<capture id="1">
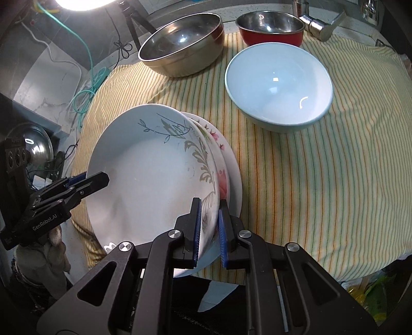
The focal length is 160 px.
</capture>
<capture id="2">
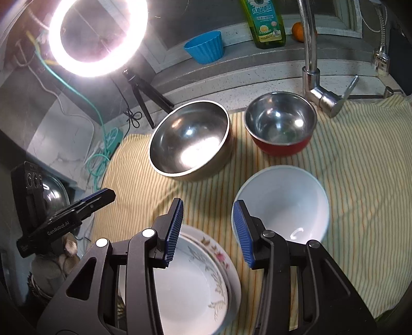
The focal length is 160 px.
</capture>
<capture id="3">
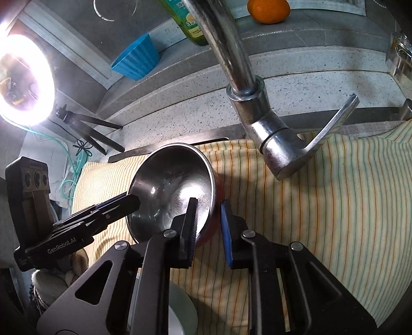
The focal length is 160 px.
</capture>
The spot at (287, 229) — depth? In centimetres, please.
13 cm

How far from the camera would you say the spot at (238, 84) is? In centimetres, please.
11 cm

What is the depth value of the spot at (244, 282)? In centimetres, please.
12 cm

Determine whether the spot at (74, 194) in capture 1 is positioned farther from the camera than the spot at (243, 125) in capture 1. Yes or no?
No

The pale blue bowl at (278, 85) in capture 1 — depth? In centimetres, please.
16 cm

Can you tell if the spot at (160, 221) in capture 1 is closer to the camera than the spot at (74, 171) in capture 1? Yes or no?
Yes

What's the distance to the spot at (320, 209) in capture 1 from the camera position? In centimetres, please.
13 cm

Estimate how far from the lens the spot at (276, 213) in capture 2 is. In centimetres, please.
18 cm

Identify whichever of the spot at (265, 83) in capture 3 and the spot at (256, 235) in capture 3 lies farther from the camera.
The spot at (265, 83) in capture 3

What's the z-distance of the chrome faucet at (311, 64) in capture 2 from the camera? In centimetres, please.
18 cm

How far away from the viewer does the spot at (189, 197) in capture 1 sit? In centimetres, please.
14 cm

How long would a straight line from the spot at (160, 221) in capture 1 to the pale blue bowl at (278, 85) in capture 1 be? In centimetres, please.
20 cm

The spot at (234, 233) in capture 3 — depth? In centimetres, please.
8 cm

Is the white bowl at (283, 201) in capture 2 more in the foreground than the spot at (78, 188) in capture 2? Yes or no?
Yes

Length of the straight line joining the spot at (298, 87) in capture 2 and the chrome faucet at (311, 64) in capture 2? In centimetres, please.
15 cm

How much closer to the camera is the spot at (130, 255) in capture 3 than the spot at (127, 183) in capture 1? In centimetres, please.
11 cm

